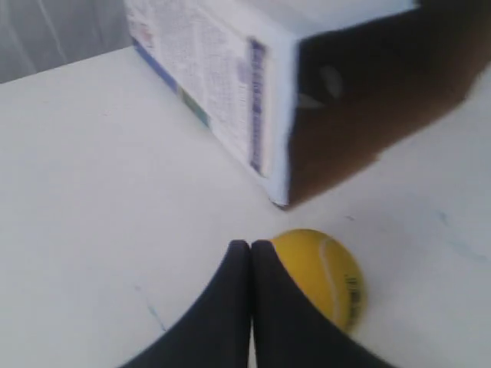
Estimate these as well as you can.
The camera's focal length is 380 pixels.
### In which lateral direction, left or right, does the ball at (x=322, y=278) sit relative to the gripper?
Right

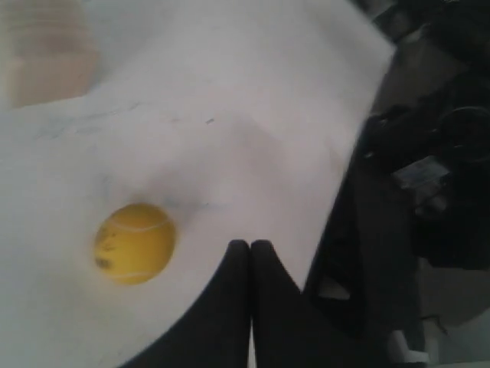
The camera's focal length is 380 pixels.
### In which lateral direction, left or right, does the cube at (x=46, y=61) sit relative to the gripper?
Left

